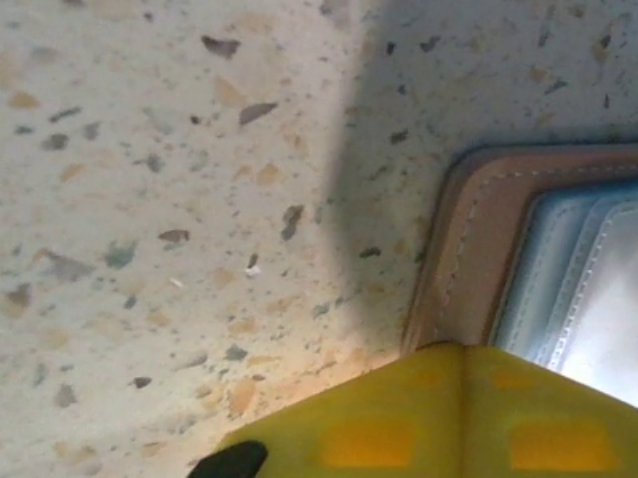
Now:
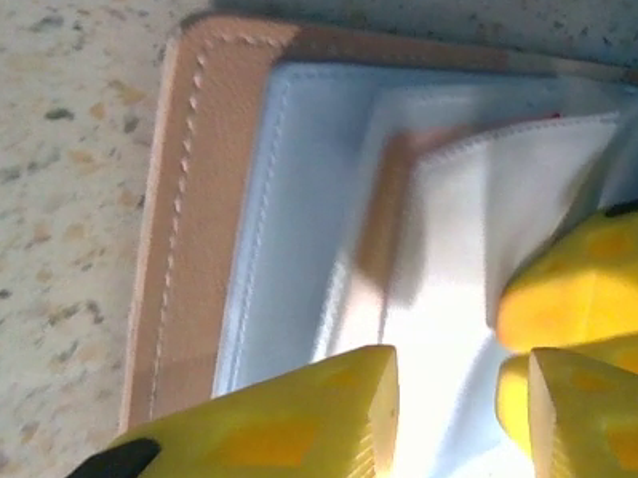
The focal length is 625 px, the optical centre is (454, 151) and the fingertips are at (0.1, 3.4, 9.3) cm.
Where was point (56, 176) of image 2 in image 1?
[354, 307]
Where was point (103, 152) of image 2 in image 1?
[393, 282]
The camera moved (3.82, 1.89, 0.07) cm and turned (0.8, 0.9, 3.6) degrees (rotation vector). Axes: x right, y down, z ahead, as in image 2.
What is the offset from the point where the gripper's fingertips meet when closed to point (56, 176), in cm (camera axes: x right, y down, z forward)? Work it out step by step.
Same point in image 1: (354, 307)
Lens distortion: small
Without the rotation = (354, 307) rotated by (-0.8, -0.9, -3.6) degrees = (354, 323)
Disparity in x = 354 - 56 = 298 px
Pixels from centre = 354 - 454 = -100 px
Depth = (focal length * move right - pixels from centre * move ahead) / disparity = (625 * 3.82 - (-100) * 0.07) / 298 = (2387.5 - (-7)) / 298 = 2394.5 / 298 = 8.0 cm
Right of the camera = (x - centre x) * depth / focal length = (56 - 454) * 8.0 / 625 = -5.1 cm
Down from the camera = (y - centre y) * depth / focal length = (176 - 151) * 8.0 / 625 = 0.3 cm
From the fingertips = (right, down, depth) - fingertips = (-5.1, 0.3, 8.0) - (0.1, 3.4, 9.3) = (-5.2, -3.1, -1.3) cm
If I closed now, would that point be between the fingertips? no
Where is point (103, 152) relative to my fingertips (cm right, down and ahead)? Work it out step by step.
Same point in image 1: (393, 282)
Lens distortion: small
Without the rotation = (393, 282) rotated by (-0.8, -0.9, -3.6) degrees = (392, 295)
Disparity in x = 392 - 103 = 289 px
Pixels from centre = 392 - 454 = -62 px
Depth = (focal length * move right - pixels from centre * move ahead) / disparity = (625 * 3.82 - (-62) * 0.07) / 289 = (2387.5 - (-4.34)) / 289 = 2391.84 / 289 = 8.3 cm
Right of the camera = (x - centre x) * depth / focal length = (103 - 454) * 8.3 / 625 = -4.7 cm
Down from the camera = (y - centre y) * depth / focal length = (152 - 151) * 8.3 / 625 = 0.0 cm
From the fingertips = (right, down, depth) - fingertips = (-4.7, 0.0, 8.3) - (0.1, 3.4, 9.3) = (-4.8, -3.4, -1.0) cm
If I closed now, would that point be between the fingertips? no
